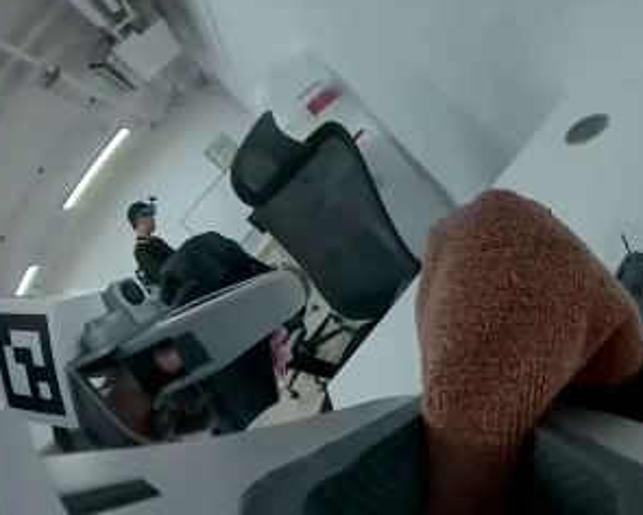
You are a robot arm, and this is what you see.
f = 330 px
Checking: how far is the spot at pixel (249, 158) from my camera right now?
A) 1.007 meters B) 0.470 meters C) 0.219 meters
A) 1.007 meters
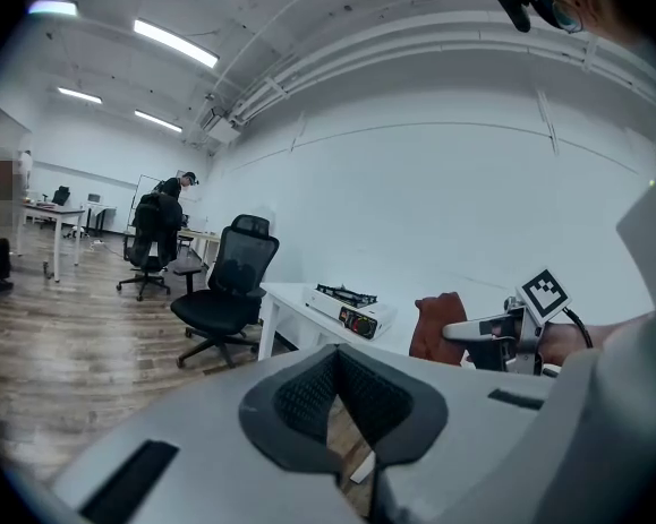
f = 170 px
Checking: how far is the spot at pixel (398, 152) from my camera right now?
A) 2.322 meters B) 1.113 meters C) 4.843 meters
B) 1.113 meters
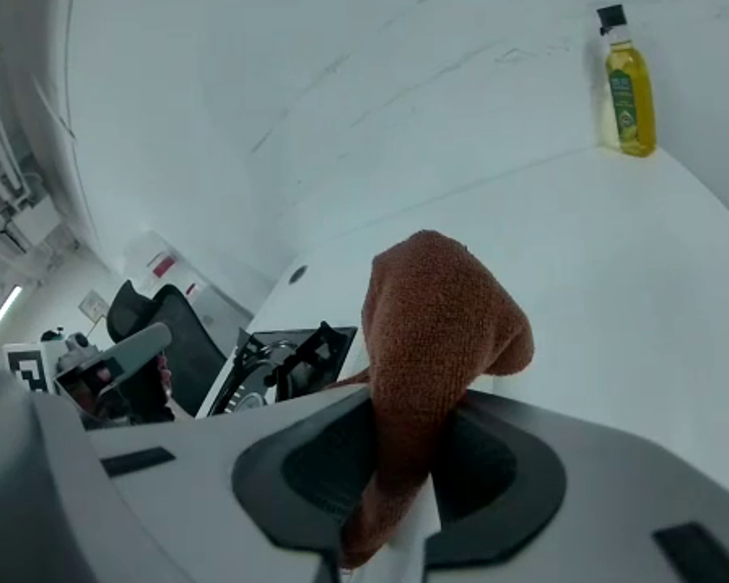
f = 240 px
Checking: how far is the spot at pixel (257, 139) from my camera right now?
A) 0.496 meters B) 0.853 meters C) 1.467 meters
A) 0.496 meters
